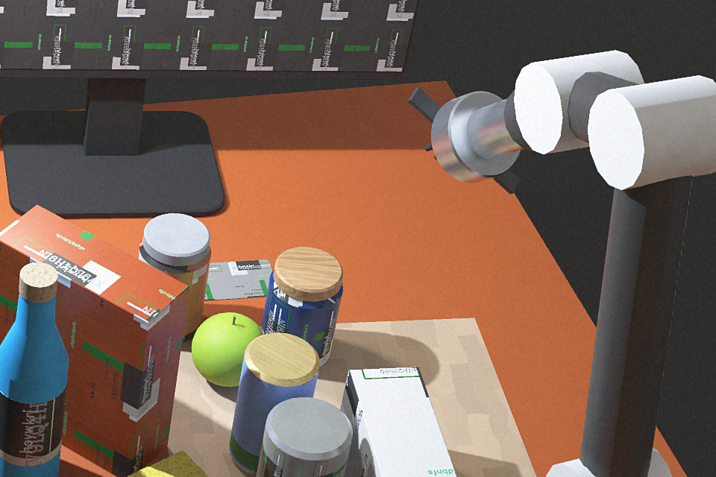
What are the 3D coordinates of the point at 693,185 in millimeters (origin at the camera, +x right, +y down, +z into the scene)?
(580, -92, 3454)

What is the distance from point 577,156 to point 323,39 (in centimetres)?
149.4

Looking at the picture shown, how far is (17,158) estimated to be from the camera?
2.057m

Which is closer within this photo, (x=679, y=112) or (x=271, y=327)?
(x=679, y=112)

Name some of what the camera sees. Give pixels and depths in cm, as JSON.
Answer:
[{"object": "card", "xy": [238, 279], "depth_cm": 198.1}, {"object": "jar", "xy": [305, 297], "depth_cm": 183.1}]

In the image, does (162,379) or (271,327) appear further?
(271,327)

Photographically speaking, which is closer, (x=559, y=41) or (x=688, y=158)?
(x=688, y=158)

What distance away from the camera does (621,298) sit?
155.7cm

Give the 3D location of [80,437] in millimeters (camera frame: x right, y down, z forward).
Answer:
(-243, 175, 1755)

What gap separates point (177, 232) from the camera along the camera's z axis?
184.3 centimetres

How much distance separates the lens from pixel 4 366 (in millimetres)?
1637

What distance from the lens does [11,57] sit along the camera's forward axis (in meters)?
1.966

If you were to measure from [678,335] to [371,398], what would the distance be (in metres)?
1.478

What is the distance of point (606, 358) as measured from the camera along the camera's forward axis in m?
1.588

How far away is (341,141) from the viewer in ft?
7.164

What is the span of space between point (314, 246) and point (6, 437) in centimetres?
46.8

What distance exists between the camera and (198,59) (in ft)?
6.609

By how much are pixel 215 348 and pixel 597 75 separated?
17.76 inches
